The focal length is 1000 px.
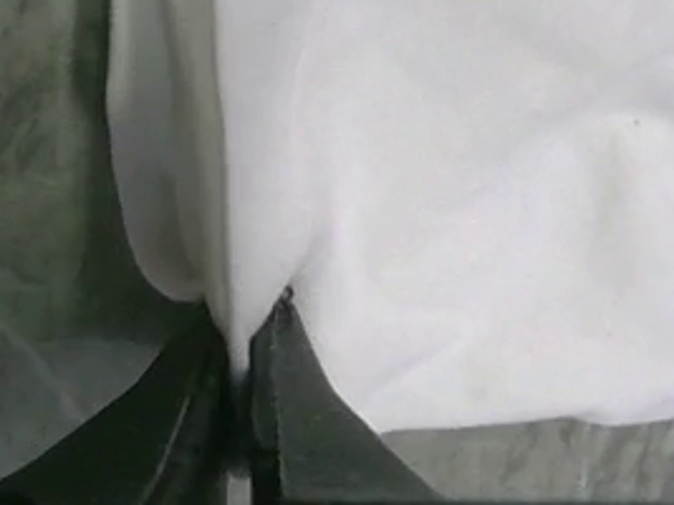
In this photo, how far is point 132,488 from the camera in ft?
0.265

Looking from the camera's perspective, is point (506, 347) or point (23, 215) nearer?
point (23, 215)

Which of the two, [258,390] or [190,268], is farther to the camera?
[190,268]

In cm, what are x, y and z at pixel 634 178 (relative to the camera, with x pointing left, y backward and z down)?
(-4.9, -16.7, -1.2)

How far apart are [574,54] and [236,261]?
60 mm

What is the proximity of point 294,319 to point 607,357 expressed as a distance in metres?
0.071

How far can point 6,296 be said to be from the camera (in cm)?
13.5

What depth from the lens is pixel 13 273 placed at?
13.4 cm

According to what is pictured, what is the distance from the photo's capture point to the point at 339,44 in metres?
0.135

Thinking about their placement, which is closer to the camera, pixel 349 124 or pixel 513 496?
pixel 349 124

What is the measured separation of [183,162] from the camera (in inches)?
5.22

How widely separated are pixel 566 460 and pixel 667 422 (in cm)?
2.5

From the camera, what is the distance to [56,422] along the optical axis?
0.149m

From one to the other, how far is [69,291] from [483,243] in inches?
2.58

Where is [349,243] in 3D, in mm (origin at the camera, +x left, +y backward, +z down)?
(-2, -150, -1)

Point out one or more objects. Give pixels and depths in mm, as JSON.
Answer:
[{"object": "white hem", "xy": [589, 54], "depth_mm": 151}]

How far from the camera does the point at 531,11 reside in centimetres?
14.4

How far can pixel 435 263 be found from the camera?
0.159 meters
